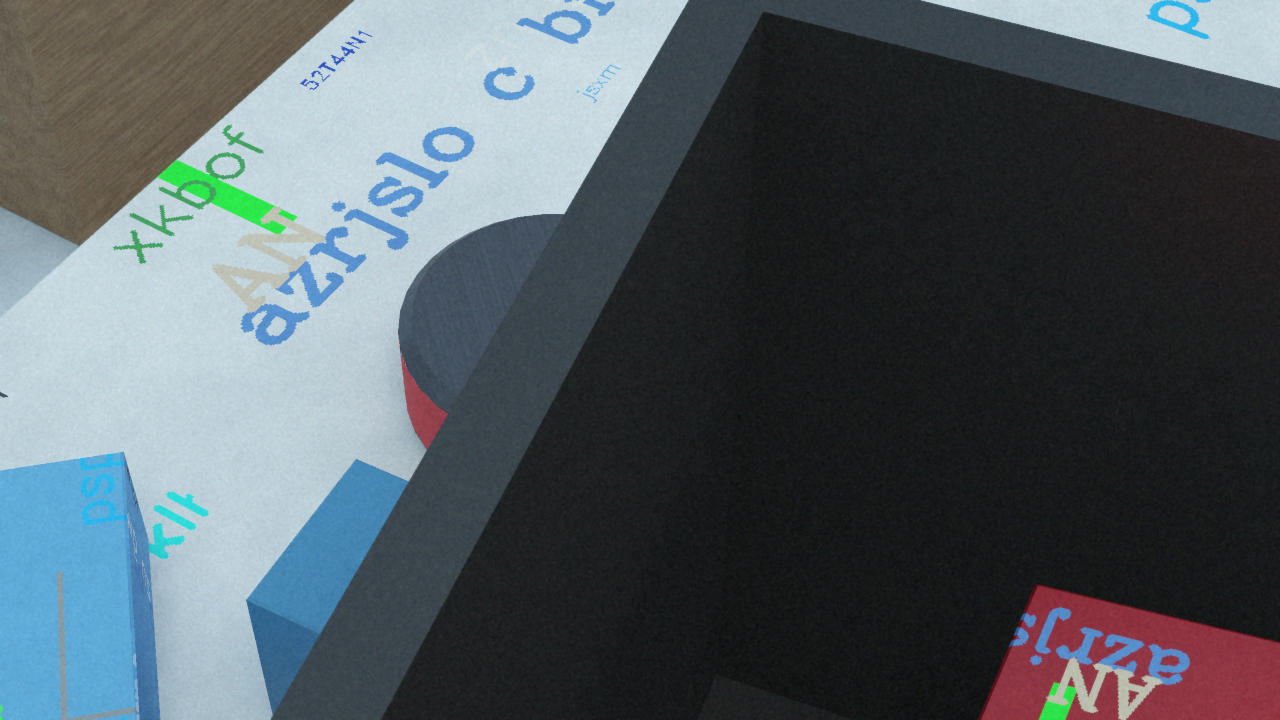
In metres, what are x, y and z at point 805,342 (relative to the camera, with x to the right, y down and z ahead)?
(0.034, -0.004, 0.428)

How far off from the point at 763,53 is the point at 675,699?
0.174 m

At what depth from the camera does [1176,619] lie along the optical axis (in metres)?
0.359

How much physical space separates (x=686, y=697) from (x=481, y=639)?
0.647ft

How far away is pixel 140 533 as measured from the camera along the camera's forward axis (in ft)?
1.782

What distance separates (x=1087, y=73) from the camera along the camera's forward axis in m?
0.359

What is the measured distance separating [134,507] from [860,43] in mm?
260

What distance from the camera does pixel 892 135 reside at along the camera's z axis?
0.379 m

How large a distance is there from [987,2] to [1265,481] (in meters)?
0.343

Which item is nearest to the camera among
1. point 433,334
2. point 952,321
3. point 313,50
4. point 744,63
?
point 744,63

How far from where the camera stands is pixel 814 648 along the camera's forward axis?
1.663 ft

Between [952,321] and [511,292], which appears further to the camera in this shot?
[511,292]

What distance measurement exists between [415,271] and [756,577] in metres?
0.184

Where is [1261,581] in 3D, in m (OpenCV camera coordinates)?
(0.129, 0.046, 0.429)

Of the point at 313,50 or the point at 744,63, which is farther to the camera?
the point at 313,50

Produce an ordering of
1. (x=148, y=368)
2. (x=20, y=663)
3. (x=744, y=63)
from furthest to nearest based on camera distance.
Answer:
1. (x=148, y=368)
2. (x=20, y=663)
3. (x=744, y=63)

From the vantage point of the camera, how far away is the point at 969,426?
42.8 centimetres

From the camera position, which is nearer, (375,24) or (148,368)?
(148,368)

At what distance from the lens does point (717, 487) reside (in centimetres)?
45.8

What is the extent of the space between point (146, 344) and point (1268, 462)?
338mm

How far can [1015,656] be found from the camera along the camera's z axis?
1.188ft

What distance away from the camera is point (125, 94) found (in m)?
1.796

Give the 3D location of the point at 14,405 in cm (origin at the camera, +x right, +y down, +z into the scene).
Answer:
(-17.9, 1.3, 59.3)
